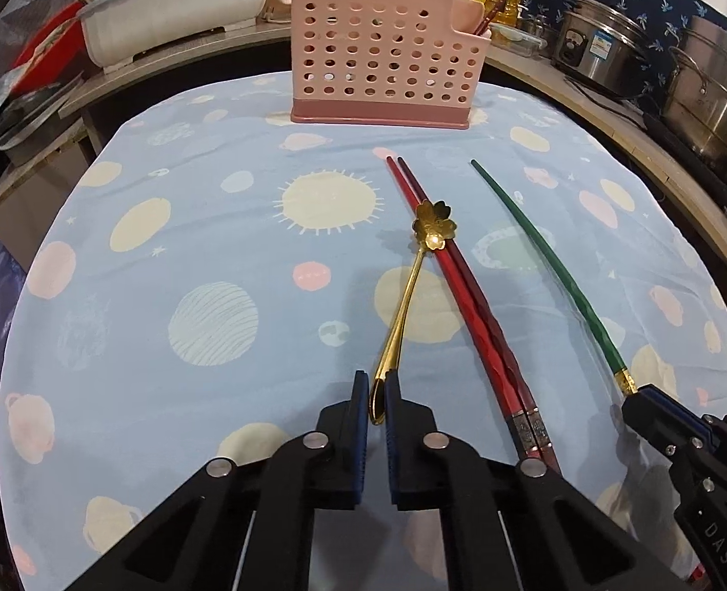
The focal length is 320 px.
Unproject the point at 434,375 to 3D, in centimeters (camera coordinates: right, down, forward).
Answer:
(3.1, 3.5, 13.3)

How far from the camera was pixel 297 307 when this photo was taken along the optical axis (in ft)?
0.489

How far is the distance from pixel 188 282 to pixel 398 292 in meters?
0.113

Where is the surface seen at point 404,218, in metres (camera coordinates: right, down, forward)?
(0.025, -0.047, 0.190)

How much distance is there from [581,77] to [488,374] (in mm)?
857

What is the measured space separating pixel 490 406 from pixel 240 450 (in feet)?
0.354

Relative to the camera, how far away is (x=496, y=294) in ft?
0.528

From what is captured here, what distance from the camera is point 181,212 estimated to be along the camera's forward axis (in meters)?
0.185

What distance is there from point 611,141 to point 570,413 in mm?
486

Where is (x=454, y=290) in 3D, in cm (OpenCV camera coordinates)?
(4.7, -0.3, 15.9)

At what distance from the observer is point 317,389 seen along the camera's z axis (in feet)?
0.416

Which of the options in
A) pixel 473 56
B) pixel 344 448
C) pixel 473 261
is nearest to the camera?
pixel 344 448

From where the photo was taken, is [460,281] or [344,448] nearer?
[344,448]

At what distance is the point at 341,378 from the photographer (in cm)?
13.0

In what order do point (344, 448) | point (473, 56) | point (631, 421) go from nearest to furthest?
1. point (344, 448)
2. point (631, 421)
3. point (473, 56)

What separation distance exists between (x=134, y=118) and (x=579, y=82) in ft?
2.983

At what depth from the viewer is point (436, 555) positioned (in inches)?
3.46

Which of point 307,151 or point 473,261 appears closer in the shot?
point 473,261

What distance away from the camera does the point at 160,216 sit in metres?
0.182

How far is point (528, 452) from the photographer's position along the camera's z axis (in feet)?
0.355

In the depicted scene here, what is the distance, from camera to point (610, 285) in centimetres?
17.2

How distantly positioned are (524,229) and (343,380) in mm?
158

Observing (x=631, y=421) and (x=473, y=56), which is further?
(x=473, y=56)
